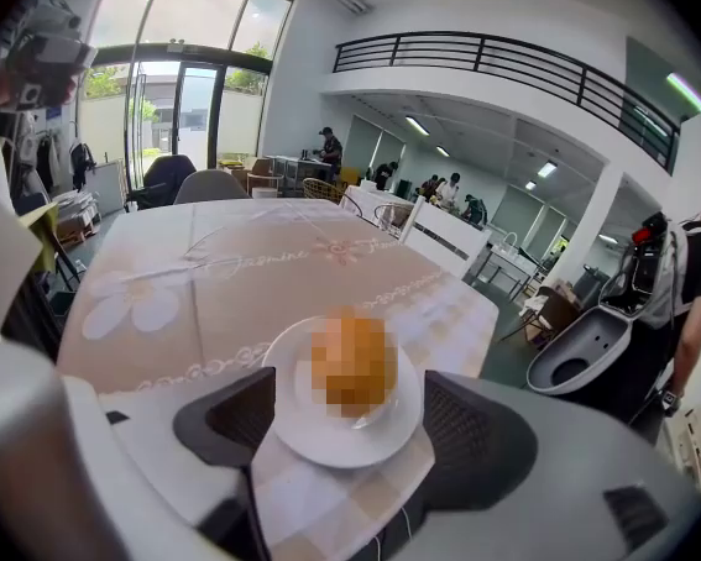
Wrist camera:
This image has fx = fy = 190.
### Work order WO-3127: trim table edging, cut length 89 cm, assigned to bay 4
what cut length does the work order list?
The work order lists a cut length of 89 cm.

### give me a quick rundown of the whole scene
A cloth-covered table fills the foreground of a bright, high-ceilinged workspace, with a gripper reaching in from the bottom edge. Several people are busy in the background under a balcony with a black railing. Tall glass doors on the left let in daylight.

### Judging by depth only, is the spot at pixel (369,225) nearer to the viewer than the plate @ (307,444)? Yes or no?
no

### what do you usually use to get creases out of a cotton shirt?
An iron

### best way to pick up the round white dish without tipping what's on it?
Grip the rim, keep it level

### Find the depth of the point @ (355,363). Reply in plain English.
From the lens, the point @ (355,363) is about 4.9 in away.

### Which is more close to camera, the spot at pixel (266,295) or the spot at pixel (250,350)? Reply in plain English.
Looking at the spot at pixel (266,295) and the spot at pixel (250,350), what sits nearer the lens is the spot at pixel (250,350).

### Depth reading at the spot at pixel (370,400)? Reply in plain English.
The camera sees the spot at pixel (370,400) at a depth of 4.7 in.

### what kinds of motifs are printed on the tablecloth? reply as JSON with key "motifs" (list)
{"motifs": ["flowers", "checks", "lettering"]}

